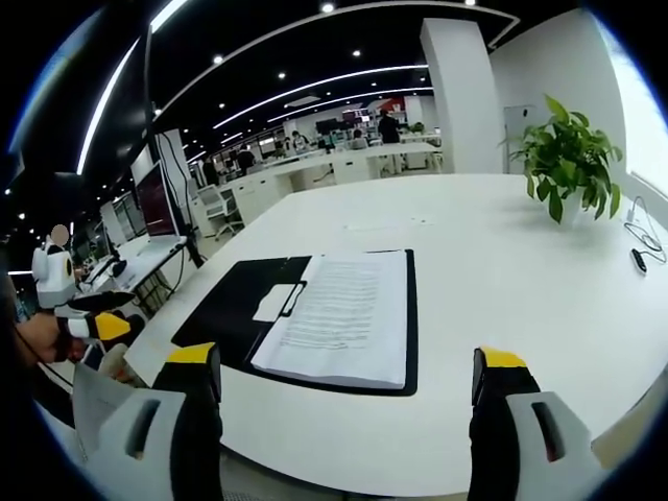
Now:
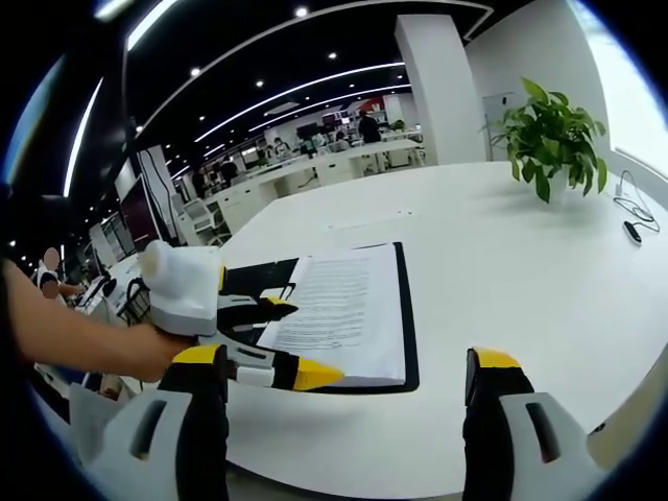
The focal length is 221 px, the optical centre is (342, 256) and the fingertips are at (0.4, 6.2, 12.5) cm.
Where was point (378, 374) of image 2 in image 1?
[379, 377]
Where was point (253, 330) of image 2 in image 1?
[262, 324]
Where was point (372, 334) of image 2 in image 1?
[377, 338]
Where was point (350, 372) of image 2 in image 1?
[353, 372]
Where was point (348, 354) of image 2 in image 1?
[352, 355]
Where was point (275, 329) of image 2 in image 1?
[283, 325]
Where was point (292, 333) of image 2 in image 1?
[300, 331]
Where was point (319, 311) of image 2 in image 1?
[328, 312]
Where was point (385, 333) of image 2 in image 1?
[390, 338]
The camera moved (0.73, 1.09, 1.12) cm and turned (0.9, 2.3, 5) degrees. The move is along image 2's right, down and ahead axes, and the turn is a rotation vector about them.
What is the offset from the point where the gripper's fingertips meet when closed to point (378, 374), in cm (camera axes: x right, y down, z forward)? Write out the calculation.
Match in image 1: (379, 377)
Lens distortion: too large to triangulate
Depth by eye: about 21.5 cm
Right of the camera: about 3.9 cm
Down from the camera: about 13.0 cm
Offset = (right, down, depth) - fingertips = (3.9, 13.0, 21.5) - (0.4, 6.2, 12.5) = (3.5, 6.8, 9.0) cm
If I closed now, would that point be between the fingertips? no
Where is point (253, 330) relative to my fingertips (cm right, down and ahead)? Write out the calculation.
Match in image 1: (262, 324)
Lens distortion: small
Corrected for the turn = (262, 324) rotated by (-0.9, -2.3, -5) degrees = (258, 336)
Parallax in y = 336 - 330 = 6 px, too small to triangulate
Depth by eye: about 33.3 cm
Right of the camera: about -14.9 cm
Down from the camera: about 12.4 cm
Offset = (right, down, depth) - fingertips = (-14.9, 12.4, 33.3) - (0.4, 6.2, 12.5) = (-15.3, 6.2, 20.8) cm
If I closed now, would that point be between the fingertips? no
